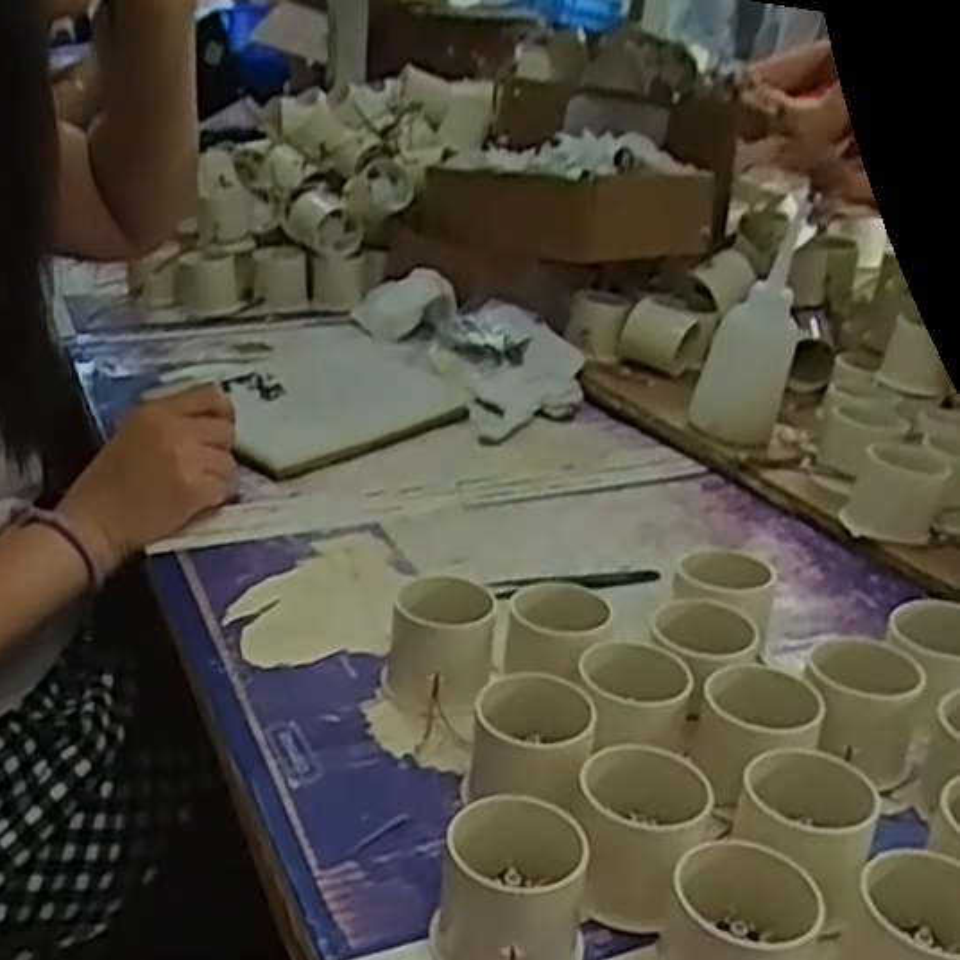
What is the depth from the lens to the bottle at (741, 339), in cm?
83.1
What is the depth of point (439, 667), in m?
0.535
